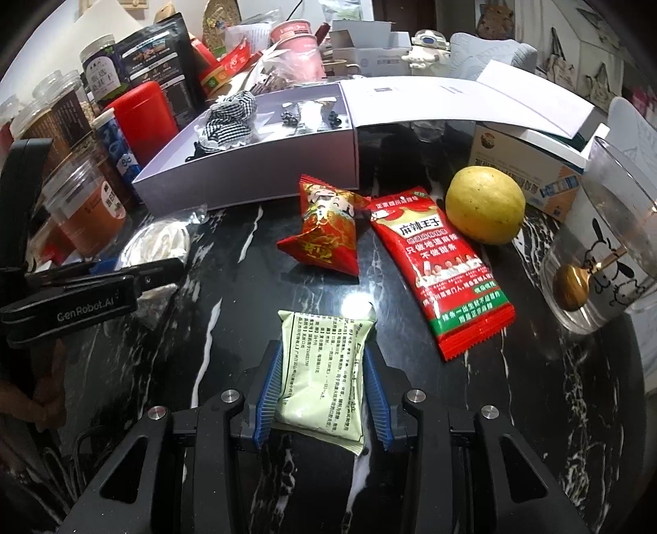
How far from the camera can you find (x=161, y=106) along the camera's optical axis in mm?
232

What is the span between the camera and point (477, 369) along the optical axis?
11.3 cm

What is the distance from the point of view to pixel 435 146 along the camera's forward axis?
0.253m

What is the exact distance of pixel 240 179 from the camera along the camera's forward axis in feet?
0.653

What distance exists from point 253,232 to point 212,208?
0.066 metres

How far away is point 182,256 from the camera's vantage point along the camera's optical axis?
0.590 feet

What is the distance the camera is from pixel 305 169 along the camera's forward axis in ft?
0.638

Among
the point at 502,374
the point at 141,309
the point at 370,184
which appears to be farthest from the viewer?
the point at 370,184

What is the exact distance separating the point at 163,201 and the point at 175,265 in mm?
99

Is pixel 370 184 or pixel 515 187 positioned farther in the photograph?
pixel 370 184

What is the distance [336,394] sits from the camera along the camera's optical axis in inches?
4.16

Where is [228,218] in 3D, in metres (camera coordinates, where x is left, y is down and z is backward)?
(0.085, -0.056, -0.213)

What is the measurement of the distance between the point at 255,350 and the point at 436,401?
0.336 ft

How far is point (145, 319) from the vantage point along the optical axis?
0.526 ft

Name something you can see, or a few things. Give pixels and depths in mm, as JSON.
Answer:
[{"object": "pale green sachet", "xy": [320, 378], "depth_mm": 110}]

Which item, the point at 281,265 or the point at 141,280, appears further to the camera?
the point at 281,265

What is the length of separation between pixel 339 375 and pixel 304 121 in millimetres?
242

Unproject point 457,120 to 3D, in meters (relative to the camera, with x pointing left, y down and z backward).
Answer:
(-0.104, -0.124, -0.147)
